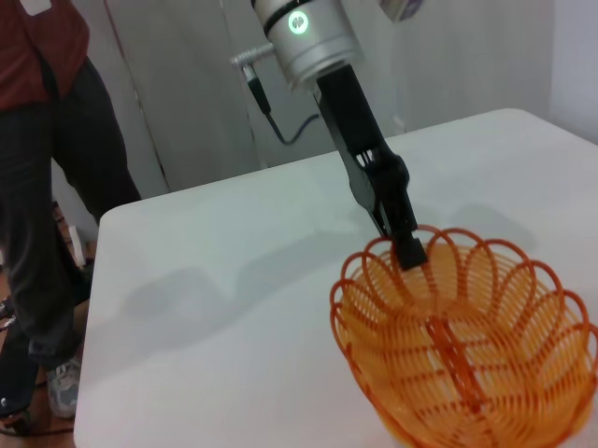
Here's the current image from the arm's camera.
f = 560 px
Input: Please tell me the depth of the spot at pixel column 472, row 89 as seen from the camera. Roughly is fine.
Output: I'd say 4 feet.
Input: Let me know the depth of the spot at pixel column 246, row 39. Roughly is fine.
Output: Estimated at 5 feet.
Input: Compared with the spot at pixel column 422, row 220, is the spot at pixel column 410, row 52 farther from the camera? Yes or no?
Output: yes
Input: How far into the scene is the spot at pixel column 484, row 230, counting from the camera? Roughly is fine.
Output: Looks like 2 feet.
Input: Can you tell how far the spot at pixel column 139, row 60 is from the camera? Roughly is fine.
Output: Its depth is about 5 feet.
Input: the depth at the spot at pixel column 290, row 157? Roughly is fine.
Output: Roughly 6 feet from the viewpoint.
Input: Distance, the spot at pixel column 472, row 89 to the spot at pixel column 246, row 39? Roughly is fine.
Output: Looks like 2 feet.
